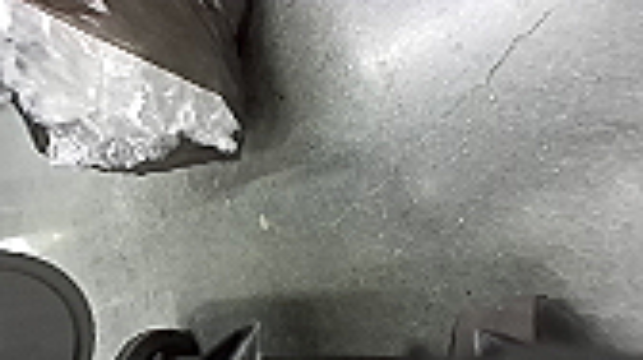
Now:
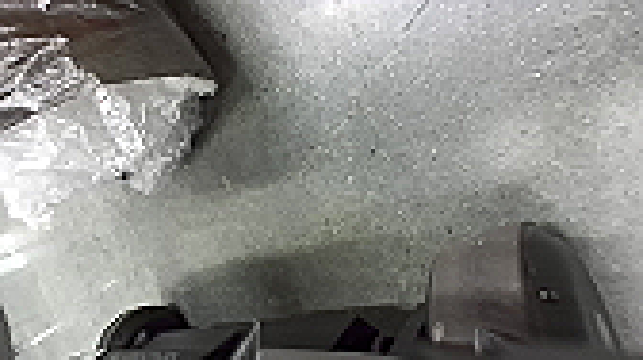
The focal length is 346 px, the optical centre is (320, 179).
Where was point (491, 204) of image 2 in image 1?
[510, 275]
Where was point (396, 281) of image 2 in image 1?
[414, 335]
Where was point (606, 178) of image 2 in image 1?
[613, 265]
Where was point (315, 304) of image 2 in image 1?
[333, 347]
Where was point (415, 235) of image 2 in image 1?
[436, 293]
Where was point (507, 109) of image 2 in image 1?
[528, 194]
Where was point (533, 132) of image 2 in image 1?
[550, 216]
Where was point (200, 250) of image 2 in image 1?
[227, 281]
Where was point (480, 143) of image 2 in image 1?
[503, 220]
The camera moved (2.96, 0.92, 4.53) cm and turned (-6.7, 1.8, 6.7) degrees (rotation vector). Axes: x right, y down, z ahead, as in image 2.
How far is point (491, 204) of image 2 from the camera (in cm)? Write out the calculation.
Match in image 1: (510, 275)
Lens distortion: small
With the camera's turn undone = (510, 275) rotated by (6.7, -1.8, -6.7) degrees = (499, 210)
Parallax in x = 499 - 491 = 8 px, too small to triangulate
Estimated depth: about 26.9 cm
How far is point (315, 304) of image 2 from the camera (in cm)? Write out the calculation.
Match in image 1: (333, 347)
Lens distortion: small
With the camera's turn undone = (333, 347) rotated by (6.7, -1.8, -6.7) degrees = (338, 297)
Parallax in x = 338 - 315 = 23 px
Pixels from centre = 338 - 320 = 18 px
Depth = (focal length * move right - pixels from centre * move ahead) / parallax = (346 * 2.96 - 18 * 4.53) / 23 = (1024.16 - 81.54) / 23 = 942.62 / 23 = 41.0 cm
